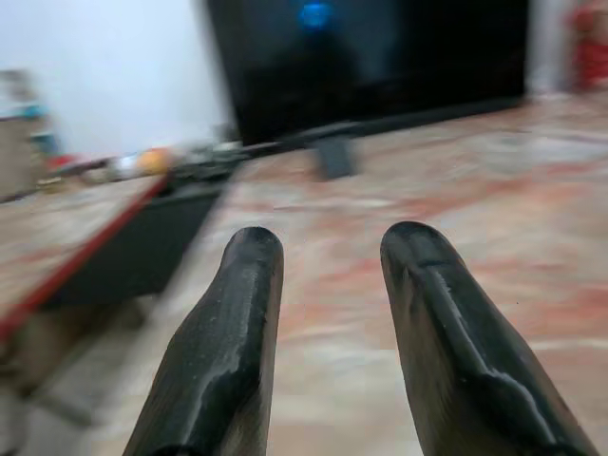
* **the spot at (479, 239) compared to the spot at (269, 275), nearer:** spot at (269, 275)
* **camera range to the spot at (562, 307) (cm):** 27.1
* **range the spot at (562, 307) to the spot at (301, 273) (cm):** 20.9
